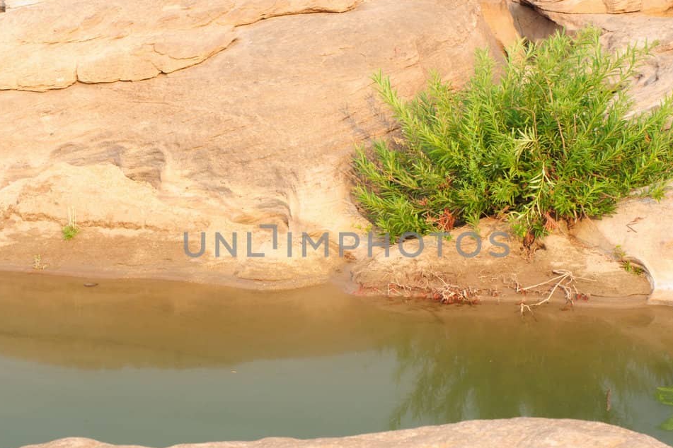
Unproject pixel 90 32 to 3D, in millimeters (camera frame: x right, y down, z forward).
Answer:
(-2024, -1573, 8737)

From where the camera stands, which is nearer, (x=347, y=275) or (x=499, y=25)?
(x=347, y=275)

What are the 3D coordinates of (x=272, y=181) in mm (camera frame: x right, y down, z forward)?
(-505, -330, 8307)

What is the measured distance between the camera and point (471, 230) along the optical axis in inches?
315

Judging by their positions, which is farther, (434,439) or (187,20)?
(187,20)

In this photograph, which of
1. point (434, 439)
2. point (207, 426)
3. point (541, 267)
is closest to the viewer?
point (434, 439)

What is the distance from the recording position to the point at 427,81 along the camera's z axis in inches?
349

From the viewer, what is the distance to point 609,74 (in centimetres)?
806

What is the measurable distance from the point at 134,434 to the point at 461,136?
3.23m

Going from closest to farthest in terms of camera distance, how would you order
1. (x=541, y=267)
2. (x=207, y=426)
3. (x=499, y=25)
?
(x=207, y=426) < (x=541, y=267) < (x=499, y=25)

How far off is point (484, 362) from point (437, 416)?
682mm

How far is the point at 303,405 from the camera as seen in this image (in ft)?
21.0

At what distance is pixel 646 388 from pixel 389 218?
7.53ft

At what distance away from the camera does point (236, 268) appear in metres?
7.99

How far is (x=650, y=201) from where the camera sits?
7.81m

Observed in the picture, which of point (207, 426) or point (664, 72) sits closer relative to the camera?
point (207, 426)

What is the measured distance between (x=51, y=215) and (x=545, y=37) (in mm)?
6247

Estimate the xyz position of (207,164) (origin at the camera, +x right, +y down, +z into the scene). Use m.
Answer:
(-1.03, -0.47, 8.44)

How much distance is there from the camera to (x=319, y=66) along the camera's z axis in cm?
853

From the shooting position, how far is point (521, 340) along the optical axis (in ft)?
23.3

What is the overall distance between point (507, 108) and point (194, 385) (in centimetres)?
314

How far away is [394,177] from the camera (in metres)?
8.03

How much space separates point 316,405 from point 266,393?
36 centimetres
